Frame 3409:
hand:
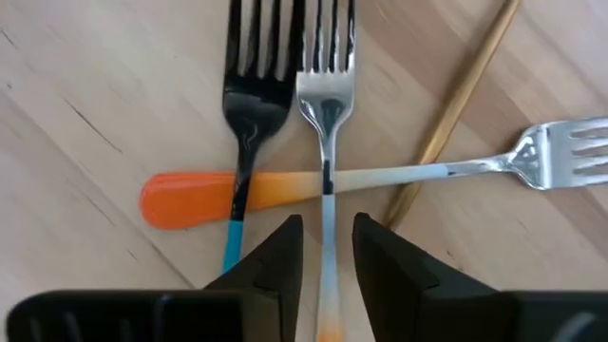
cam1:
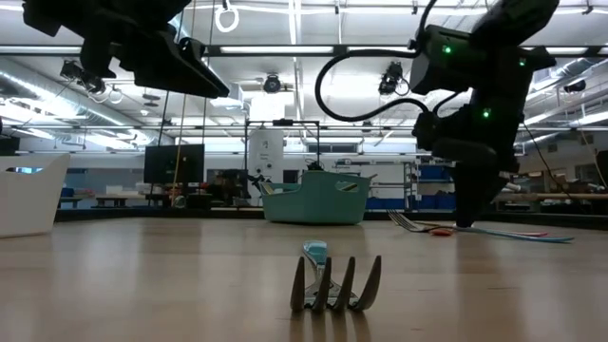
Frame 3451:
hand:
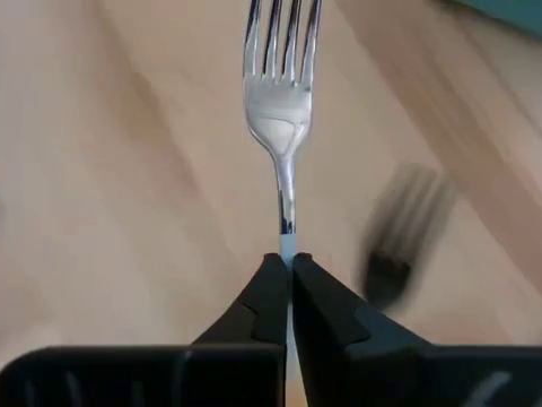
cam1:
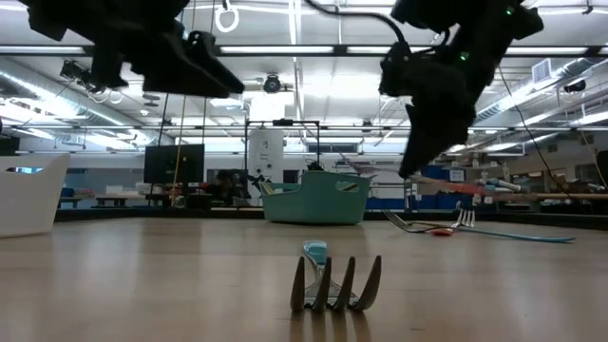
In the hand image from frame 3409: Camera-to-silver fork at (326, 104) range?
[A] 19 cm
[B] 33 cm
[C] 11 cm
C
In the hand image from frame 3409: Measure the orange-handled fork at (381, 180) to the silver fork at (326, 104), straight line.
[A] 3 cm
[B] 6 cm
A
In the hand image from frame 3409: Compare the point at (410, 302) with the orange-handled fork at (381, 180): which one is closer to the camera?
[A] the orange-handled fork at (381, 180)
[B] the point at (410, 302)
B
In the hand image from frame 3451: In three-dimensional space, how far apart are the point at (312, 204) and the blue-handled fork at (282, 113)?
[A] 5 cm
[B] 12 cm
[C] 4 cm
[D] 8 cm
D
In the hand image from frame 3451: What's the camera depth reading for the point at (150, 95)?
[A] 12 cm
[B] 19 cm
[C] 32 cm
B
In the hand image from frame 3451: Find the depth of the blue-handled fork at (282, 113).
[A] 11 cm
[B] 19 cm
A
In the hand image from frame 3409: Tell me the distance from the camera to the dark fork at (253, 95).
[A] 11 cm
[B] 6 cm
A
